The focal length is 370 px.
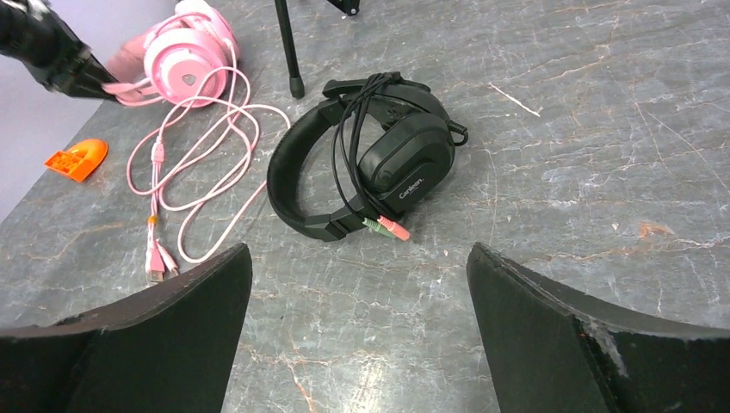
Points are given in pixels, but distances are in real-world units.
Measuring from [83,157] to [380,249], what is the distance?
1.819 feet

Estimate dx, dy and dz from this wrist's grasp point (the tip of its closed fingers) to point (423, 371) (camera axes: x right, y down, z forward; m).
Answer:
(0.045, 0.099, 0.114)

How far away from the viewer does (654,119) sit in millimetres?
299

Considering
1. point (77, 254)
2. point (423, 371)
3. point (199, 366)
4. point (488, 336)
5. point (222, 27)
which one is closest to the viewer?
point (199, 366)

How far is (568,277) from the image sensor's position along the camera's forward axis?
0.859 ft

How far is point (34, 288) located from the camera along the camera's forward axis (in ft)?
1.548

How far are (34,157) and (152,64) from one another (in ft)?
1.261

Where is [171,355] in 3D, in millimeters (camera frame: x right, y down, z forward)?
(-44, 34, 85)

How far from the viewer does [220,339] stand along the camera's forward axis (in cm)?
11.4

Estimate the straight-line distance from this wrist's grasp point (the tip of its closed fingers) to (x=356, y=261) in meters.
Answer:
0.181

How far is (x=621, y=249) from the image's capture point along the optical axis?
0.851 ft

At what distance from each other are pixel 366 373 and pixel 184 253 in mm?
249

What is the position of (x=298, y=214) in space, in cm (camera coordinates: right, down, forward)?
(-6.1, 0.6, 34.9)

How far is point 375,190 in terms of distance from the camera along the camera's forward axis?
28.6cm

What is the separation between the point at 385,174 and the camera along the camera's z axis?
27.9 cm

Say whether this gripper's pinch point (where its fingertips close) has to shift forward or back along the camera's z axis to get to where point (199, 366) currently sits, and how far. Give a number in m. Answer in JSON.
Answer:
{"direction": "back", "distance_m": 0.050}

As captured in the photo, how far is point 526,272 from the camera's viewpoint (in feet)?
0.356

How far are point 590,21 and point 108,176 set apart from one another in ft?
2.142

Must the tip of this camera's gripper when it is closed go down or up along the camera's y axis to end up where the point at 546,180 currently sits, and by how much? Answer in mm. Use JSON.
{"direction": "up", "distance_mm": 39}

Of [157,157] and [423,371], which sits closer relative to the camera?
[423,371]

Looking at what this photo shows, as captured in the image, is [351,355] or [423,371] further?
[351,355]

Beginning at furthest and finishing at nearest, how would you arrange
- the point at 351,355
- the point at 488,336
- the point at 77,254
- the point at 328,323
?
the point at 77,254, the point at 328,323, the point at 351,355, the point at 488,336

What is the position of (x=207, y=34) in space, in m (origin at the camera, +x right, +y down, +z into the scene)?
(-0.212, -0.237, 0.505)

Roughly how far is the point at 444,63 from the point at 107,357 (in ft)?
1.396

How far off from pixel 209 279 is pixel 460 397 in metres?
0.207

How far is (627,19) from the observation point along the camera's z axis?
36.1cm

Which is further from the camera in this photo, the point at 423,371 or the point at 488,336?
the point at 423,371
